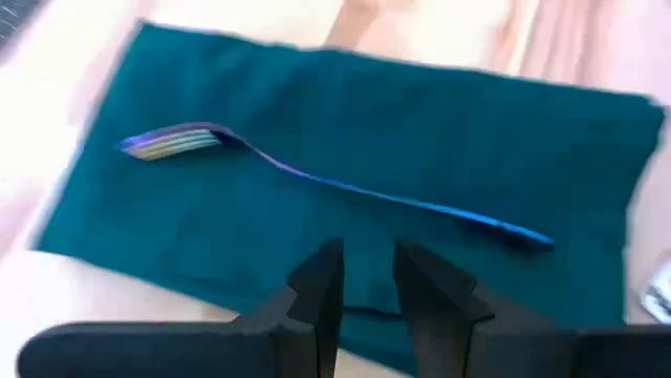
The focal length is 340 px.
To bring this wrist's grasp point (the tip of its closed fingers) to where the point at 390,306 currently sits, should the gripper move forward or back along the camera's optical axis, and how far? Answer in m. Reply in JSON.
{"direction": "forward", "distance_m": 0.029}

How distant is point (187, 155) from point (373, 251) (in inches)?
3.78

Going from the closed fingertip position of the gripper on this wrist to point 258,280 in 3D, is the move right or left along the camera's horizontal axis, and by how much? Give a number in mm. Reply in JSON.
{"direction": "left", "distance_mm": 43}

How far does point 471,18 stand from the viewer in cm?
17.5

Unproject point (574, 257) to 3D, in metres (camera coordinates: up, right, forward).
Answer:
(-0.028, 0.103, 0.147)

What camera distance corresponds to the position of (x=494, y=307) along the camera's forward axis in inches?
2.48

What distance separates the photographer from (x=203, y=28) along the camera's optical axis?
0.576 feet

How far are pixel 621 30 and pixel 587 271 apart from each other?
0.414 feet

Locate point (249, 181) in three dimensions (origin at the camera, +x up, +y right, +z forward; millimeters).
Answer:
(5, -41, 157)

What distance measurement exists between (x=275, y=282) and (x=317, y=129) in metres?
0.074

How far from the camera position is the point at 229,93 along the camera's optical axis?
167 mm

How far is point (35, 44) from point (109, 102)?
5.5cm

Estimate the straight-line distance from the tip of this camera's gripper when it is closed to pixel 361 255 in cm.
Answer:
3.7

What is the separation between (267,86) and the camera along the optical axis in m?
0.166

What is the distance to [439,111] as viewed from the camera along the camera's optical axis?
0.537ft

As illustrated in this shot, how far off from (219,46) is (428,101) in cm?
10.8

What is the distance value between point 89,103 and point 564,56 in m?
0.238

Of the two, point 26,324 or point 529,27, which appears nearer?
point 26,324

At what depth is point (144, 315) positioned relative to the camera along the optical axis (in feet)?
0.456

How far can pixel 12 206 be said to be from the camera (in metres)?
0.151

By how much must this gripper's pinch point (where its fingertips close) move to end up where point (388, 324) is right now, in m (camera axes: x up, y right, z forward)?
(-0.035, 0.010, 0.028)

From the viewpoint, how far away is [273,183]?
0.157 meters

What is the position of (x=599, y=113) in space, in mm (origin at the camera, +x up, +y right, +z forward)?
(38, 125, 161)

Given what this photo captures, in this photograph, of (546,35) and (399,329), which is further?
(546,35)
